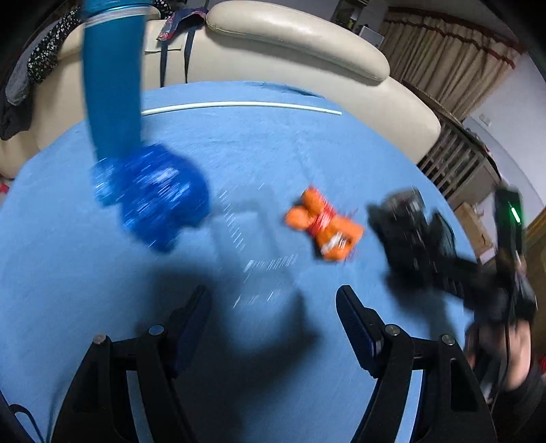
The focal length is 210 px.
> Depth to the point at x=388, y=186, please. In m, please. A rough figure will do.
0.33
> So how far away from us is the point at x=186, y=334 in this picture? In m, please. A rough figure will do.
0.07
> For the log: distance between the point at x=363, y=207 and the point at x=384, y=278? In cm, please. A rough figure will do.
10
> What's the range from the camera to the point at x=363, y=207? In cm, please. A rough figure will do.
27
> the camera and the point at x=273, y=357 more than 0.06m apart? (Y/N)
Y
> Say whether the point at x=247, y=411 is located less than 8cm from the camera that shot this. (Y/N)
N
